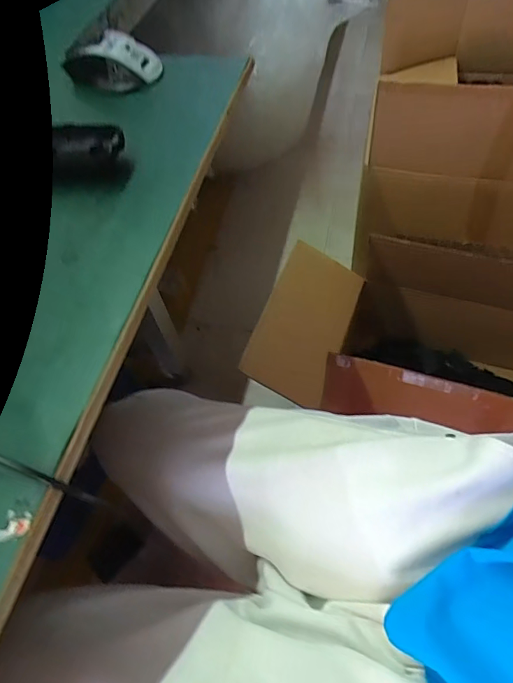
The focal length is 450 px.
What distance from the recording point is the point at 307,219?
4.685 ft

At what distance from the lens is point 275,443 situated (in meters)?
0.394

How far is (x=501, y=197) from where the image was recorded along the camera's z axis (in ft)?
2.921

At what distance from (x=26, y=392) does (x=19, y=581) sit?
0.374ft

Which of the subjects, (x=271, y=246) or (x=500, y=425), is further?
(x=271, y=246)

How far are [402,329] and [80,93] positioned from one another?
81.4cm

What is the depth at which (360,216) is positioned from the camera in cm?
100.0

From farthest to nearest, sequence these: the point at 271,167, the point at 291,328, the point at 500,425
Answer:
the point at 271,167 → the point at 291,328 → the point at 500,425

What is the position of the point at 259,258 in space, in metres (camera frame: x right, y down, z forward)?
(0.012, -0.324, 1.760)

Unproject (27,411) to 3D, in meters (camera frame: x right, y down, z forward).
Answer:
(-0.150, 0.046, 0.296)

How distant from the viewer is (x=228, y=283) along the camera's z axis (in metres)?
1.794

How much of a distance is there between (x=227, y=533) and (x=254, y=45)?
1.019 metres

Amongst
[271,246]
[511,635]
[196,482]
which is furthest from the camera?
[271,246]

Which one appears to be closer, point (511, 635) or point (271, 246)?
point (511, 635)

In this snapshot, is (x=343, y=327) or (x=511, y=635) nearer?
(x=511, y=635)

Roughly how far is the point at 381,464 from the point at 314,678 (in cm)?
15.4

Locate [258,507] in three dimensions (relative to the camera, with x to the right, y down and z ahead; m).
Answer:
(0.002, 0.143, 0.391)

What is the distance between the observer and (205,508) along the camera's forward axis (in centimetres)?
43.1

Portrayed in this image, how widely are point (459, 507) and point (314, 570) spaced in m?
0.128

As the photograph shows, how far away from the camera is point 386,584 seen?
345mm

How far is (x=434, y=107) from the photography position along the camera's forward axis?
2.448ft

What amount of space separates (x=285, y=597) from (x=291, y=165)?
1.435 m

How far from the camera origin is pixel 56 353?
31.1cm
